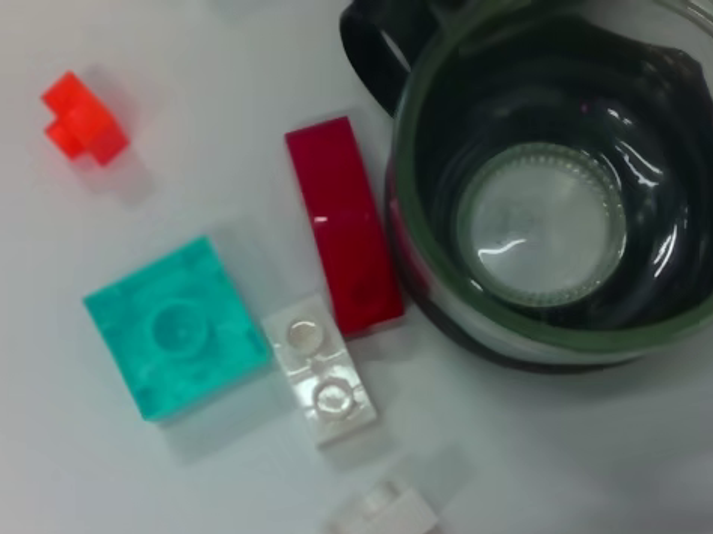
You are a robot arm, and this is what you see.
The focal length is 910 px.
[request] For grasp planning: is the width of the larger red block seen at (x=325, y=157) more than 4 cm?
[reply] no
[request] To put the white block seen at (x=312, y=354) at the larger red block seen at (x=325, y=157), which way in the frame must it move? Answer with up or down.
[reply] up
[request] Is the white block seen at (x=312, y=354) too wide to fit in a gripper that opens to 3 cm?
[reply] no
